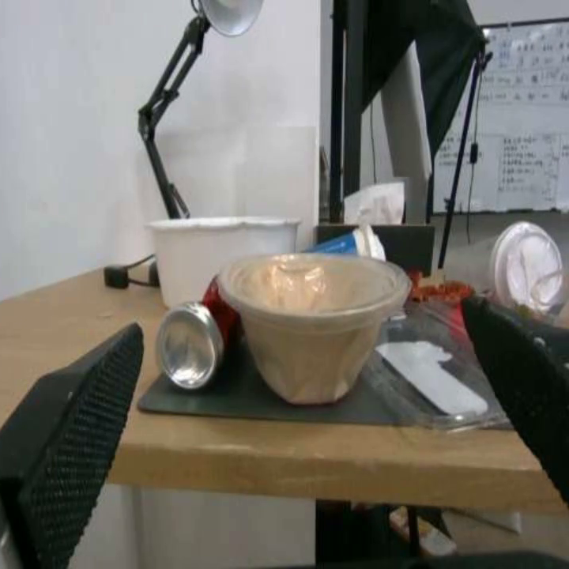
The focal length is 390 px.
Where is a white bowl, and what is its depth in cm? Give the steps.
Location: (194, 247)
Edge pixels: (157, 265), (296, 239)
Size in pixels = sqrt((296 - 157)^2 + (265 - 239)^2) = 141 px
Real size ≈ 18.1 cm
Distance = focal length * real size / size in pixels = 390 * 18.1 / 141 = 50.1 cm
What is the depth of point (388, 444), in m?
0.230
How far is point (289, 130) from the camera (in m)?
0.775
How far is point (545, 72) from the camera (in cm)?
236.0
